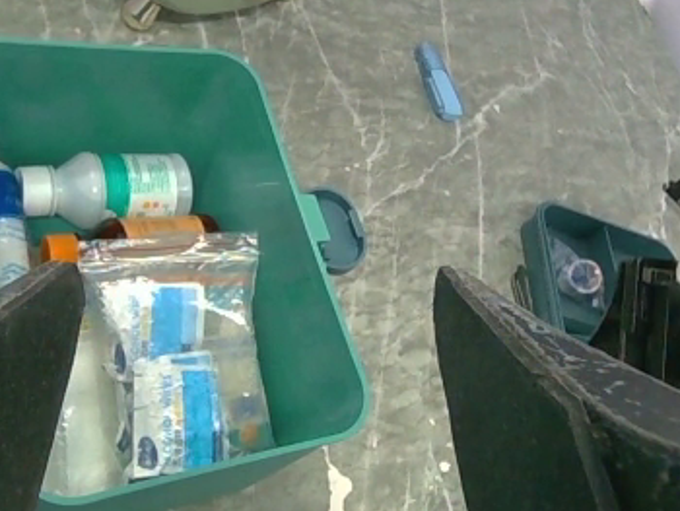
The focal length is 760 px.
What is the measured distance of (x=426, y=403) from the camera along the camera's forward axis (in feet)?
1.714

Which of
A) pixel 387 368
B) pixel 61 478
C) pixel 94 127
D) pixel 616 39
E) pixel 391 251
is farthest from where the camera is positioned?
pixel 616 39

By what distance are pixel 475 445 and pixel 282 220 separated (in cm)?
28.0

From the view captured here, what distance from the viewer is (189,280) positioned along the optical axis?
0.376 m

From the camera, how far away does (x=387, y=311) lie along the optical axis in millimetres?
543

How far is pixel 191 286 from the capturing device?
14.82 inches

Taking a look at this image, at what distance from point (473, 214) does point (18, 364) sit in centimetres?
54.6

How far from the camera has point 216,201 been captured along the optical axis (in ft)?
1.486

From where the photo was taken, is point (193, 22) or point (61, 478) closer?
point (61, 478)

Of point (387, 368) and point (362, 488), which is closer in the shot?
point (362, 488)

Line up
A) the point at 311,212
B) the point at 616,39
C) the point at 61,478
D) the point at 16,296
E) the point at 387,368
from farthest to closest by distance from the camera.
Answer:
the point at 616,39
the point at 387,368
the point at 311,212
the point at 61,478
the point at 16,296

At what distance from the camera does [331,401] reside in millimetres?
370

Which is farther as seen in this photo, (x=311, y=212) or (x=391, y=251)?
(x=391, y=251)

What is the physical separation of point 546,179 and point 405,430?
0.310 m

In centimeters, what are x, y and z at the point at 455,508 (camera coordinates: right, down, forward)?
(7.1, 15.7, 49.6)

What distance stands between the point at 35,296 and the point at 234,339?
26.4 cm

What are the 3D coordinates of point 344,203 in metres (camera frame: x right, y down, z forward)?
(0.002, -0.029, 0.414)

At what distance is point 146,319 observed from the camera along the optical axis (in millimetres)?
363

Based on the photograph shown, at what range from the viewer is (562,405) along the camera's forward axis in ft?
0.285

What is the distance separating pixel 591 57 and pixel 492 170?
281mm

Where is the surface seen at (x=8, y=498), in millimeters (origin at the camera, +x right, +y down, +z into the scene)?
(-50, 37, 114)

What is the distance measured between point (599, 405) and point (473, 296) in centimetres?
4.4

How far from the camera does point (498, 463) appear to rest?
0.365ft
